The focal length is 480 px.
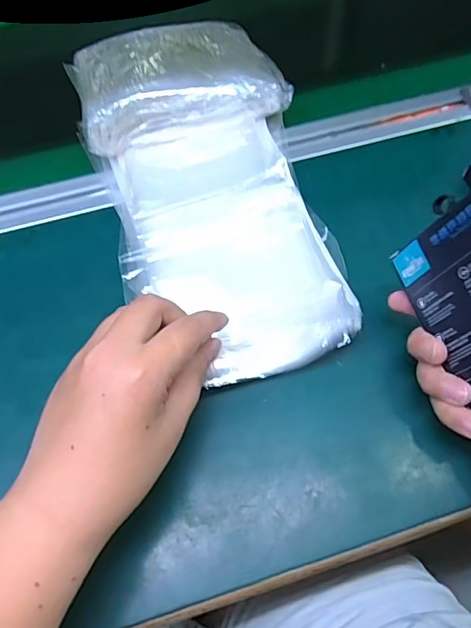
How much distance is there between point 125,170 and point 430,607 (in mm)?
432

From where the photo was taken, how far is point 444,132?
1.413 ft

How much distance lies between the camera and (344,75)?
80.7 cm

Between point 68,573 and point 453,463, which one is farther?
point 453,463

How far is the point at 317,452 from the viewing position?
0.983 feet

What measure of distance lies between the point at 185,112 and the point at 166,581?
33.9 cm

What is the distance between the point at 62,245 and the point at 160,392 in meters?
0.205

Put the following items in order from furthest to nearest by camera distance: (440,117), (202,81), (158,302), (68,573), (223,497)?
1. (440,117)
2. (202,81)
3. (223,497)
4. (158,302)
5. (68,573)

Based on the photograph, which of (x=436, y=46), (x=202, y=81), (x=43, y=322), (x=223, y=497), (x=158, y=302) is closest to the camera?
(x=158, y=302)

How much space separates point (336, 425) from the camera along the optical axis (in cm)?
30.9

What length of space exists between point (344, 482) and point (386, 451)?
0.111 ft

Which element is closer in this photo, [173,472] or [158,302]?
[158,302]

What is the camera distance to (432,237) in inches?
11.28

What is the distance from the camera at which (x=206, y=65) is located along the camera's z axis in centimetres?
41.0

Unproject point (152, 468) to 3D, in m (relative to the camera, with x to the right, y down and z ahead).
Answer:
(-0.041, 0.075, 0.233)

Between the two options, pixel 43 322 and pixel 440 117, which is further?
pixel 440 117

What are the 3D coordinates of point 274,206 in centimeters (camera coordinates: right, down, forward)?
(2.9, -8.0, 35.7)

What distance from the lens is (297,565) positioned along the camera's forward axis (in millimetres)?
273

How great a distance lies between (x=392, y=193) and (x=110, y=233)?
23.3cm

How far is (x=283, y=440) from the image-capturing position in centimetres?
30.3

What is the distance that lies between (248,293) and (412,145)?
0.219 m

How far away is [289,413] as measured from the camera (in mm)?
310

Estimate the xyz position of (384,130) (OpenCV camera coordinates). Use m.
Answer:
(0.136, -0.167, 0.437)
